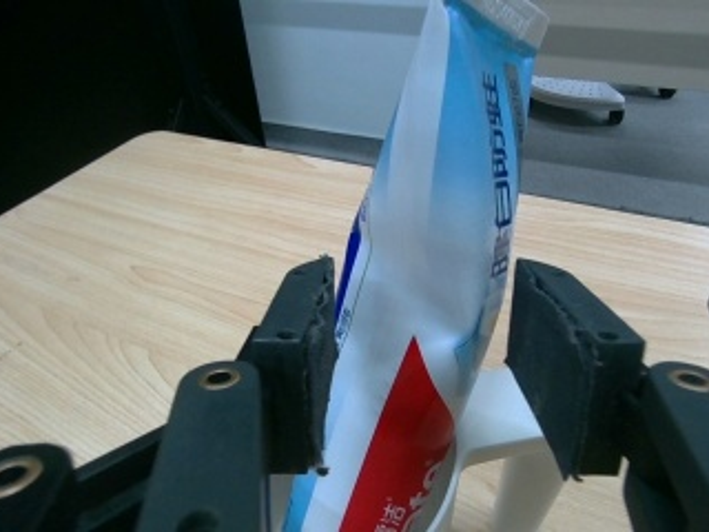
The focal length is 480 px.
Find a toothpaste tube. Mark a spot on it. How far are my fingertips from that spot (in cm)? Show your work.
Where the fingertips would meet: pixel (420, 302), depth ≈ 11.2 cm
Toothpaste tube: pixel (424, 275), depth ≈ 10.4 cm
Ahead = object depth − fingertip depth = 10.4 − 11.2 = -0.8 cm
Right of the fingertips ≈ 0.0 cm
Down from the fingertips ≈ -0.6 cm
Straight-line distance = √(ahead² + right² + down²) = √((-0.8)² + 0.0² + (-0.6)²) = 1.0 cm
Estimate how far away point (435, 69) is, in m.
0.078
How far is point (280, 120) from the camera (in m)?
1.791
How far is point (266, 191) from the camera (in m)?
0.407
